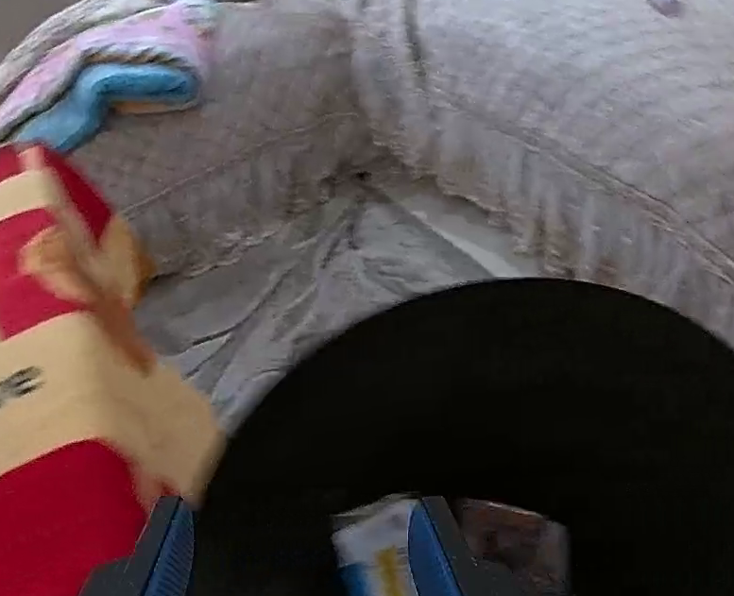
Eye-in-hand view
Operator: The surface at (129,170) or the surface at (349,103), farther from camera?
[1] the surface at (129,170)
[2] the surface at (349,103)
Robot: 2
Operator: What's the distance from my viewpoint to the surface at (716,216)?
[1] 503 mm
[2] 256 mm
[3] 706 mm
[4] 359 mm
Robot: 1
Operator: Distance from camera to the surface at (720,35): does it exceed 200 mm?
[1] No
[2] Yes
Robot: 2
